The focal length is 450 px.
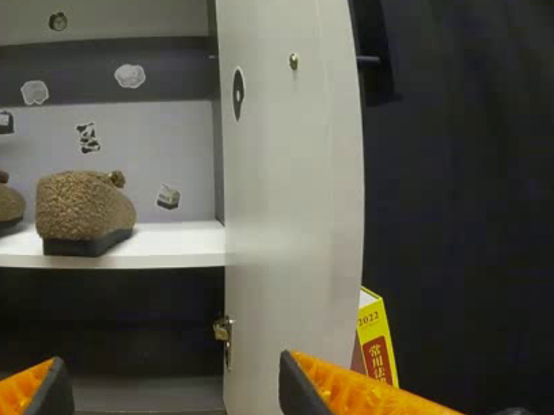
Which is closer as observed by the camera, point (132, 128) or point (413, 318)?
point (132, 128)

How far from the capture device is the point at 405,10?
0.862 m

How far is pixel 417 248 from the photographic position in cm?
89.5

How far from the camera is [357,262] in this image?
0.181m

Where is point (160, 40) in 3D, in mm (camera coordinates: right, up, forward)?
(-190, 327, 669)

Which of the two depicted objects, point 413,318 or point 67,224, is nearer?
point 67,224

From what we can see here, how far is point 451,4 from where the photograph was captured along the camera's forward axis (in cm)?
83.5

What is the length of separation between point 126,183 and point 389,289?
0.586 meters

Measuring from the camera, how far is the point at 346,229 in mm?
178

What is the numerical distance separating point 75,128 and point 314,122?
593 millimetres

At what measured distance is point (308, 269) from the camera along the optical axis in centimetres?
20.5

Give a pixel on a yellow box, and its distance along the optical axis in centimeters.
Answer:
(374,343), 50.7 centimeters

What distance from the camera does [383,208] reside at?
2.847ft

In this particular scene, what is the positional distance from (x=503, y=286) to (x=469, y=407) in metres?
0.341

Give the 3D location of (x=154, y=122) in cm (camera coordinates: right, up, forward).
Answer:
(-20.5, 16.2, 69.3)

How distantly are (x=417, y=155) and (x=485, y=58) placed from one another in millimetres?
281

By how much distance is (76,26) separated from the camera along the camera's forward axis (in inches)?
24.33

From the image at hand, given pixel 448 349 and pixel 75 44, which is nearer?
pixel 75 44

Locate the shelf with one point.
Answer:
[181,244]
